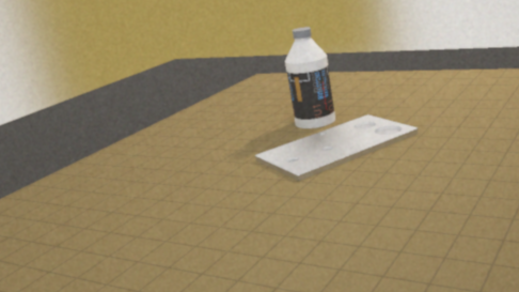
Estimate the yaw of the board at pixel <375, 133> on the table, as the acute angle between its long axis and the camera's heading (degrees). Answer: About 64°
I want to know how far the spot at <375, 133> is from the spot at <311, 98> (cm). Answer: About 13.0 cm
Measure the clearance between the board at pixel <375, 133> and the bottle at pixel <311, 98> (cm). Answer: About 4.2 cm
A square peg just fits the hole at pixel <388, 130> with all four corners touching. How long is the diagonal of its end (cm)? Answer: About 4.2 cm
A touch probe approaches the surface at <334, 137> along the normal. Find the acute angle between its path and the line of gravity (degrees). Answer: About 0°
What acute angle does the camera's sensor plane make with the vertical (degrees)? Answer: About 19°
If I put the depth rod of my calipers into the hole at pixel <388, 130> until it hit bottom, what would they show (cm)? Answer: About 0.5 cm
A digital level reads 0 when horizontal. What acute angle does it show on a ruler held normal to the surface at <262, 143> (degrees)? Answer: About 90°
